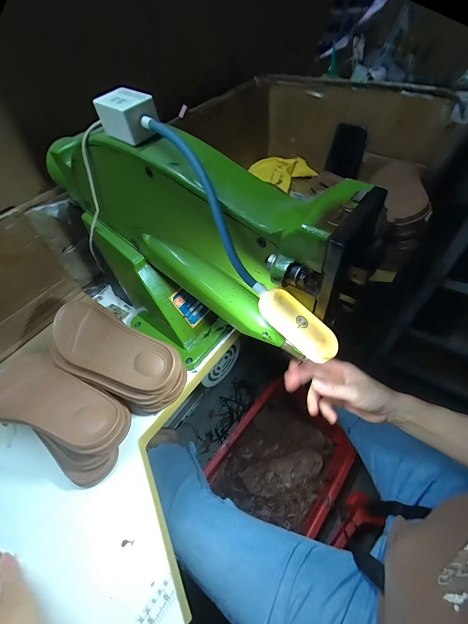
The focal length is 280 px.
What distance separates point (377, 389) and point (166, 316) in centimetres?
34.7

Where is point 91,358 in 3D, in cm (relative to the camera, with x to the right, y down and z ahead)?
(-23.4, 7.6, 45.4)

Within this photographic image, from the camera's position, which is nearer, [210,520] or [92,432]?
[92,432]

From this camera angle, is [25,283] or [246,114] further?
[246,114]

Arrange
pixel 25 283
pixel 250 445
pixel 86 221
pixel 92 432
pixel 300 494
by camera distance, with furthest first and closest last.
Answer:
pixel 250 445 > pixel 300 494 > pixel 25 283 > pixel 86 221 > pixel 92 432

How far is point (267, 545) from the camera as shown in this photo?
45.7 centimetres

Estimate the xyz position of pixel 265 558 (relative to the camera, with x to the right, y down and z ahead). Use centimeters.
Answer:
(5.0, 39.3, 44.1)

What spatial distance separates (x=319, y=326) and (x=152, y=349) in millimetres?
280

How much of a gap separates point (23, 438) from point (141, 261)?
1.211ft

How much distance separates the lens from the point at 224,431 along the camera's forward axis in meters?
1.21

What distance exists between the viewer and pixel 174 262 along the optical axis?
0.40 meters

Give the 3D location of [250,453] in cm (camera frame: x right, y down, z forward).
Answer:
(6.2, 53.2, 104.2)

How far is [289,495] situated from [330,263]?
1006 millimetres

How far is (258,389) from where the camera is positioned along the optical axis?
1362 millimetres

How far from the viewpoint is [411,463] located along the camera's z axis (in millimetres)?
530

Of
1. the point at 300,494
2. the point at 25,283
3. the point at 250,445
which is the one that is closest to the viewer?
the point at 25,283

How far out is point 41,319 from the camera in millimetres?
626

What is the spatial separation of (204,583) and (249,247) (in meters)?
0.53

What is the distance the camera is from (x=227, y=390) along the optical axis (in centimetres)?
130.7

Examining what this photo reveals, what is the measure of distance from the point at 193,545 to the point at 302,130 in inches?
45.60

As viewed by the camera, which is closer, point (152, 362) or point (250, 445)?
point (152, 362)

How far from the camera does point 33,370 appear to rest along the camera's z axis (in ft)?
1.60

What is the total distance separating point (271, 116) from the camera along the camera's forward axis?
0.95 meters
